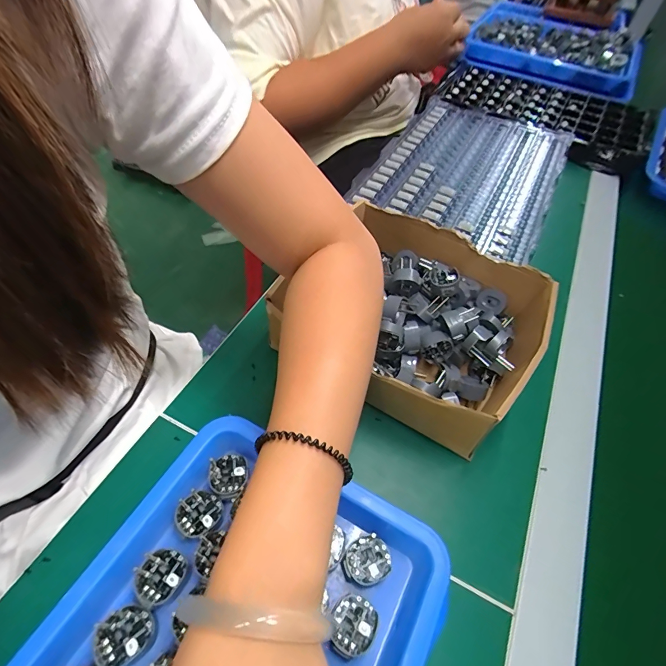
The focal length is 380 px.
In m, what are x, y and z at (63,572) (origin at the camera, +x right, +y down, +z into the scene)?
(-0.179, 0.159, 0.255)

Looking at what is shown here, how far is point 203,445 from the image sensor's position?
0.835 ft

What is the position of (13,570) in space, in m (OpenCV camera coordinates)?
(-0.238, 0.177, 0.286)

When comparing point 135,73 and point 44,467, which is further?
point 44,467

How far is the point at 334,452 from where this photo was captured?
188 millimetres

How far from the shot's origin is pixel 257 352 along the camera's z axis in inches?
14.41

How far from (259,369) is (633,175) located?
606 mm

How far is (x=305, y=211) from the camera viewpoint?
22.8 cm

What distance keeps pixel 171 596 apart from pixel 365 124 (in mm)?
773

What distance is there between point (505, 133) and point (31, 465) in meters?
0.711

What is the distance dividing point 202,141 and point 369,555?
0.246 m

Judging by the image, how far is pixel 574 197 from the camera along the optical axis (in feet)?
1.818

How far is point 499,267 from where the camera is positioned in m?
0.369

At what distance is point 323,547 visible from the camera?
0.176 metres

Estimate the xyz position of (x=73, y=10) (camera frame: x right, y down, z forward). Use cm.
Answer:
(-9.0, -11.2, 13.3)

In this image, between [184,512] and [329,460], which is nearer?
[329,460]

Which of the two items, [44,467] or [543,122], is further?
[543,122]

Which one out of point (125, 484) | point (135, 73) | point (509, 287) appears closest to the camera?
point (135, 73)

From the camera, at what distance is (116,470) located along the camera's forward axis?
0.290 meters

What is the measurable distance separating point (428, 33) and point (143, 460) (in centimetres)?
72.9

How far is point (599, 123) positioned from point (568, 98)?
7.9 centimetres

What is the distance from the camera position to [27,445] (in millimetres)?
244

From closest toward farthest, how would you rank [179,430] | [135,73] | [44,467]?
[135,73] → [44,467] → [179,430]
